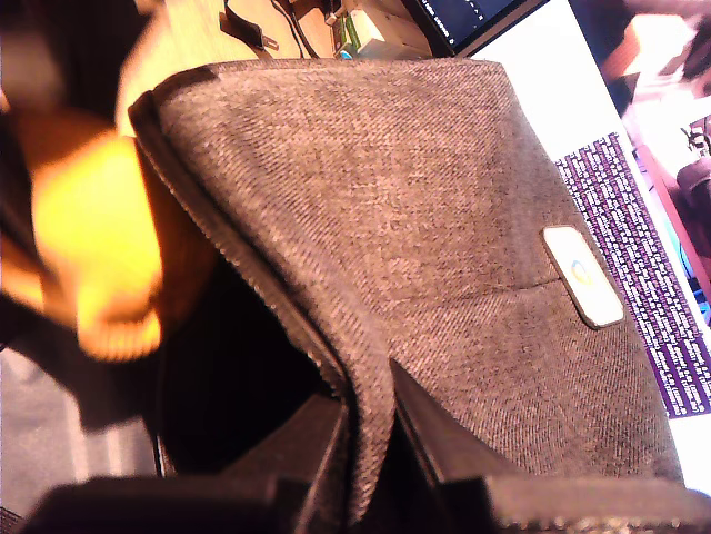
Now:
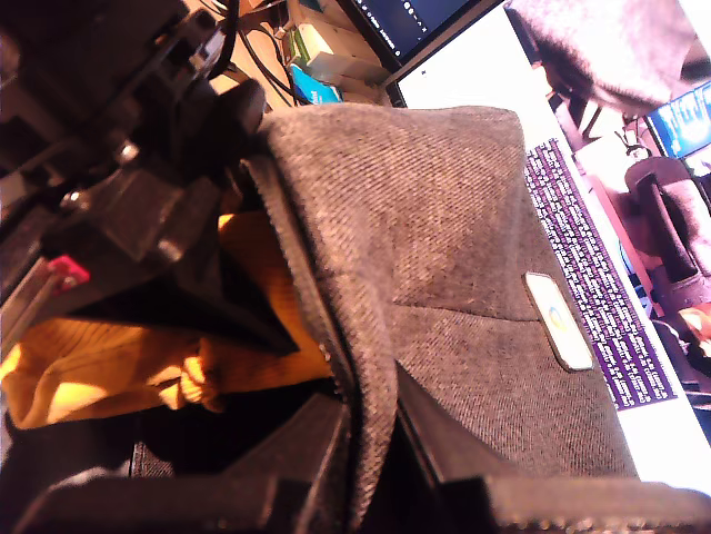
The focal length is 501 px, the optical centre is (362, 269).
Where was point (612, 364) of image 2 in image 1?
[665, 370]
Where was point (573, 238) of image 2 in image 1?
[630, 238]
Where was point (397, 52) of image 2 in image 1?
[451, 40]
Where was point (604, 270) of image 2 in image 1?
[662, 273]
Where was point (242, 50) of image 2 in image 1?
[290, 34]
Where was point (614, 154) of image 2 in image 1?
[679, 151]
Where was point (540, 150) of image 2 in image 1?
[599, 145]
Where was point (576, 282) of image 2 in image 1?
[630, 283]
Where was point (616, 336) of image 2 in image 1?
[670, 342]
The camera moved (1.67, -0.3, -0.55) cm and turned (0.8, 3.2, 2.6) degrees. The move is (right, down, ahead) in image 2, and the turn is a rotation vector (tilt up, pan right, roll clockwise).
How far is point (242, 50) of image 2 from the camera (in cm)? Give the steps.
In image 1: (290, 34)
Lens distortion: small
Corrected for the turn = (290, 34) rotated by (-0.8, -3.2, -2.6) degrees = (251, 44)
Parallax in x = 251 - 242 = 9 px, too small to triangulate
Depth ~ 61.3 cm
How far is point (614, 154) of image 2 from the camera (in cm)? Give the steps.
In image 1: (679, 151)
Lens distortion: small
Corrected for the turn = (679, 151) rotated by (-0.8, -3.2, -2.6) degrees = (635, 149)
Parallax in x = 635 - 614 = 21 px
Pixels from centre = 635 - 362 = 273 px
Depth = (focal length * move right - pixels from centre * move ahead) / parallax = (501 * 1.67 - 273 * (-0.55)) / 21 = (836.67 - (-150.15)) / 21 = 986.82 / 21 = 47.0 cm
